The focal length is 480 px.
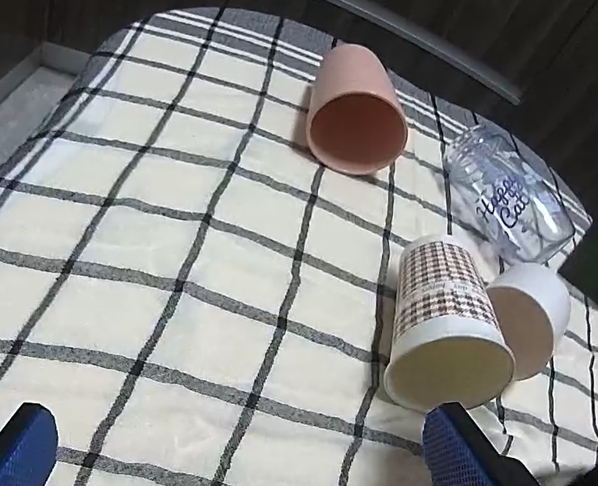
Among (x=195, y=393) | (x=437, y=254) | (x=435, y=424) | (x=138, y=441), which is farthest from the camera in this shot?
(x=437, y=254)

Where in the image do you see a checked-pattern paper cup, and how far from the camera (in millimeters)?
(445, 324), 234 millimeters

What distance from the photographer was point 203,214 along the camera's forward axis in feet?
0.96

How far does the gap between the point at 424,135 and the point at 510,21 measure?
50.4 centimetres

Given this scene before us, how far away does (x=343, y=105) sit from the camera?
37.2 cm

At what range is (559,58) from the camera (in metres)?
0.78

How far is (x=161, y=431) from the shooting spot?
0.20 m

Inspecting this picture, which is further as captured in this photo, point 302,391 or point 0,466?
point 302,391

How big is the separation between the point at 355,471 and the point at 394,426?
0.04 meters

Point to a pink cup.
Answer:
[355,114]

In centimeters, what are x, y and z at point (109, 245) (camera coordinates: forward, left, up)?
(25.2, 10.5, 0.0)

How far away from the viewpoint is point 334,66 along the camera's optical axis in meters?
0.36

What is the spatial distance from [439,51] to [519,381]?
69.6 centimetres

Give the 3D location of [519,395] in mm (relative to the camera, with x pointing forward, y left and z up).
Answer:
(313, -165, -108)

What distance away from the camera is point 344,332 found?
0.929 ft

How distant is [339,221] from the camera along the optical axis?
13.32 inches

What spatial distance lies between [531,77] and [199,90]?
741mm

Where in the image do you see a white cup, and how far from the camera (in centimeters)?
[531, 309], 27.6 centimeters

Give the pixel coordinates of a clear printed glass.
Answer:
[507,203]

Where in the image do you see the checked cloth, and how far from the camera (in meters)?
(129,293), 0.240 meters

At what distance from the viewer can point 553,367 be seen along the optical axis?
347 mm

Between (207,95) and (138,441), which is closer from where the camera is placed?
(138,441)
